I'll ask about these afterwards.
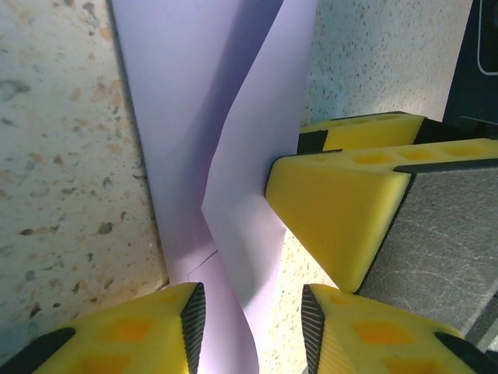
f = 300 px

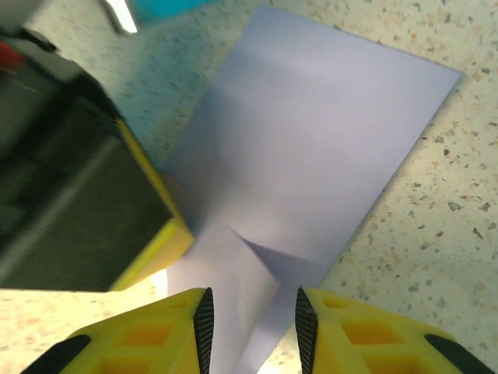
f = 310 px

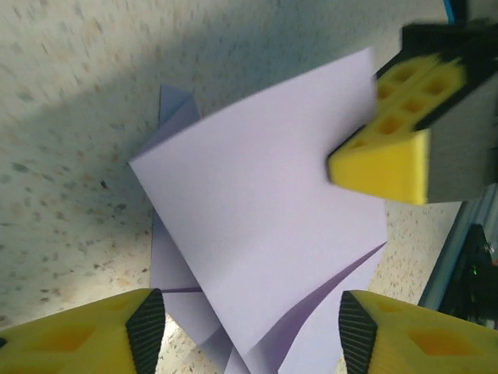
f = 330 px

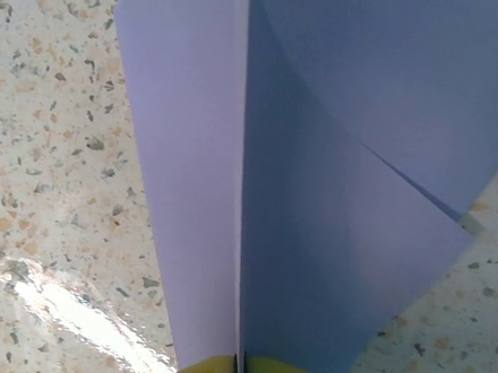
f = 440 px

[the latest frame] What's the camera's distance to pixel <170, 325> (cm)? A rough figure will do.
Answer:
11 cm.
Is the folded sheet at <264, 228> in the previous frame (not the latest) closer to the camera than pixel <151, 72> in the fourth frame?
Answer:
No.
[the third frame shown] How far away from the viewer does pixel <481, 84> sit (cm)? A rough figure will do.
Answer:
12 cm.
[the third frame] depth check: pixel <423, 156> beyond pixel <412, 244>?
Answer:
No.
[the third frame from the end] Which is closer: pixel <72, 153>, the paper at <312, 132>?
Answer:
Pixel <72, 153>.
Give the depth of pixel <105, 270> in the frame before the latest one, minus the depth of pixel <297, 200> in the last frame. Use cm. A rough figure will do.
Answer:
3 cm.
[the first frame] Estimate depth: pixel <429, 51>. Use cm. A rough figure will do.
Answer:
30 cm.
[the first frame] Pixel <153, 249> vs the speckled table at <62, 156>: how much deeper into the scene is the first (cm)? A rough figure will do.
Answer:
3 cm.
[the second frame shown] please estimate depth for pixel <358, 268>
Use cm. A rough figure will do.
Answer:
12 cm.
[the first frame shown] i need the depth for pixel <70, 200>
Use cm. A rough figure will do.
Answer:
7 cm.
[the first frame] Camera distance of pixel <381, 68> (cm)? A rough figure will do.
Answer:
20 cm.
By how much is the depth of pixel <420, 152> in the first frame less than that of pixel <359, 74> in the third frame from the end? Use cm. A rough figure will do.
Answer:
5 cm.
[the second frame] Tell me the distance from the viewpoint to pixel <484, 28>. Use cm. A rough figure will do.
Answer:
12 cm.
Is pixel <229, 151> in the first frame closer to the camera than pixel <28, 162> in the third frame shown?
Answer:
Yes.
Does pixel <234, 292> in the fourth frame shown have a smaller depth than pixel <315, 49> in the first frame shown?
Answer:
Yes.
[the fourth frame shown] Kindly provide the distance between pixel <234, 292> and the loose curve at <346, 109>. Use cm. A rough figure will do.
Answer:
5 cm.
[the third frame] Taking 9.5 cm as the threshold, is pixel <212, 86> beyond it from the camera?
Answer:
Yes.
